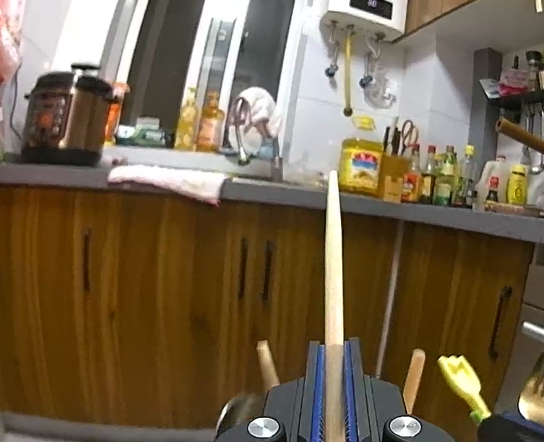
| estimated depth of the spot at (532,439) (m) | 0.11 |
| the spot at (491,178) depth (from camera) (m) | 1.21 |
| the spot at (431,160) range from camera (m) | 1.28 |
